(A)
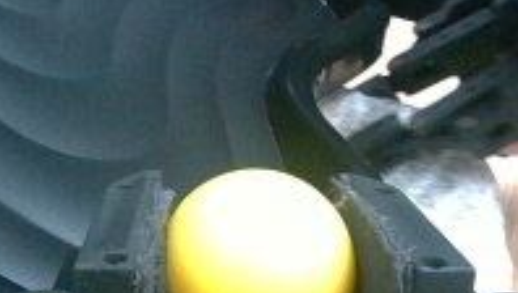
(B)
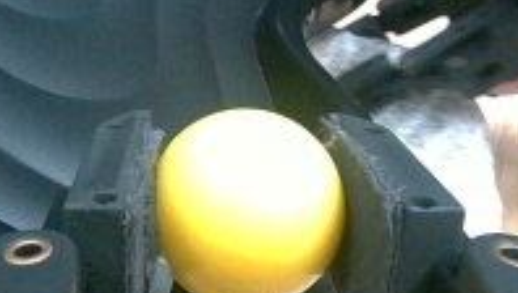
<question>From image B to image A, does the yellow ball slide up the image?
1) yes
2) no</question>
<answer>2</answer>
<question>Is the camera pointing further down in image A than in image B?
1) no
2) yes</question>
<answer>1</answer>
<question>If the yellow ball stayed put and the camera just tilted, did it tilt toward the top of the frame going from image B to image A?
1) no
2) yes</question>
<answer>2</answer>
